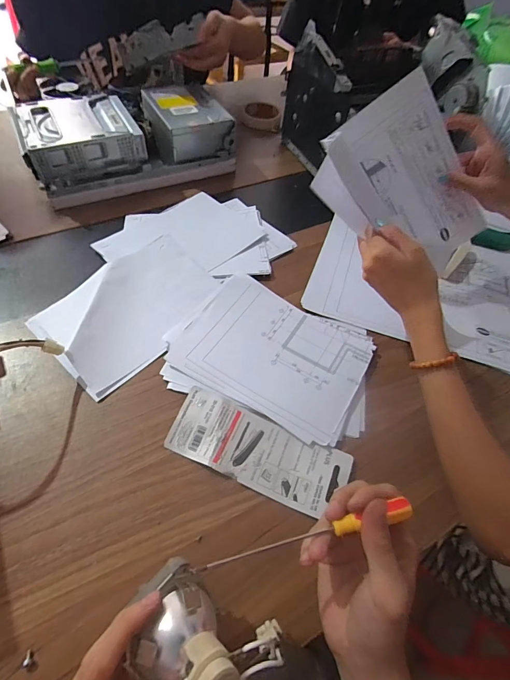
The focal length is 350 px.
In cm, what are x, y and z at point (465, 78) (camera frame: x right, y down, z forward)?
(41.1, -51.0, 68.2)

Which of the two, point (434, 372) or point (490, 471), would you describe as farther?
point (434, 372)

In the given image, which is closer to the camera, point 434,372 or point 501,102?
point 434,372

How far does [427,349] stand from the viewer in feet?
1.130

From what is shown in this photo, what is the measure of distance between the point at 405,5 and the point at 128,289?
145.4 centimetres

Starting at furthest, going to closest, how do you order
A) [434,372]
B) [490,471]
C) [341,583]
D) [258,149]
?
[258,149] > [434,372] > [490,471] > [341,583]

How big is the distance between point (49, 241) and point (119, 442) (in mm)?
348

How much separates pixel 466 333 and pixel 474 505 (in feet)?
0.809

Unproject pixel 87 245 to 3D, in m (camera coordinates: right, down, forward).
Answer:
(-0.249, -0.140, 0.519)

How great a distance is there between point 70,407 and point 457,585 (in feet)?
2.023

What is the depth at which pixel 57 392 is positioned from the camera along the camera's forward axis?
1.244 feet

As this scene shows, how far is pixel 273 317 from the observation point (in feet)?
1.496

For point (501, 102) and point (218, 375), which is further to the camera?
point (501, 102)

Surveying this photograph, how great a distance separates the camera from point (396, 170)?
0.433 metres

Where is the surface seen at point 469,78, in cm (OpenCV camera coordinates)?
(41.5, -50.7, 67.8)

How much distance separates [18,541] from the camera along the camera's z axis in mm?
300

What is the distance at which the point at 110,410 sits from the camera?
1.220ft

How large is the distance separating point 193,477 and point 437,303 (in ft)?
0.967

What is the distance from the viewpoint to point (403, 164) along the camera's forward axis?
17.12 inches

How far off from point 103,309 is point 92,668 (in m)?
0.335

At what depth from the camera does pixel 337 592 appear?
0.270 m

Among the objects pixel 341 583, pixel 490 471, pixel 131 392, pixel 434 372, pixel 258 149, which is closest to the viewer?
pixel 341 583

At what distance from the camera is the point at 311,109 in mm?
646
